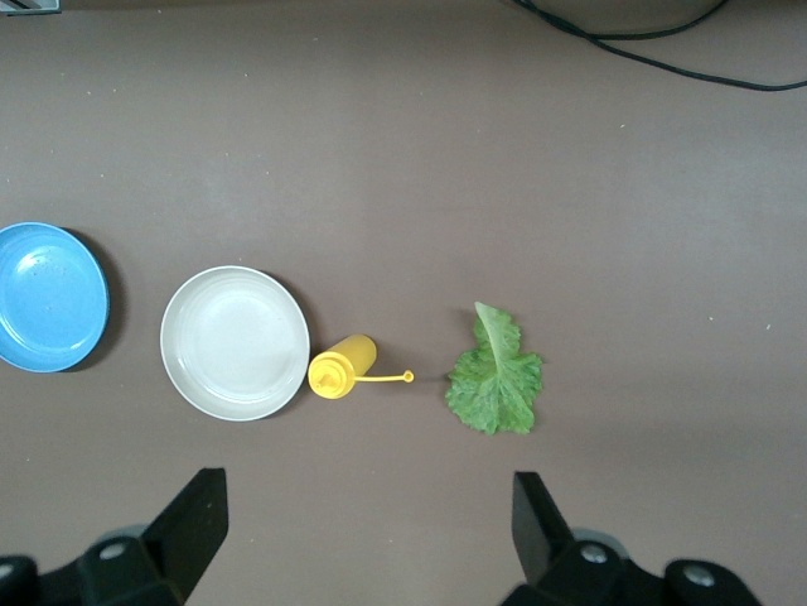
Estimate the straight-line distance from the gripper tips to the yellow squeeze bottle at <341, 366>. Answer in centimeters.
Around 31.4 centimeters, I'd say.

Which direction and how far sideways to align the fingertips with the lettuce leaf at <492, 394>? Answer in centimeters.
My estimate is 11.9 centimeters right.

How far must the jaws travel forward to reach the level of the lettuce leaf at <492, 394>? Answer in centimeters.
Approximately 42.0 centimeters.

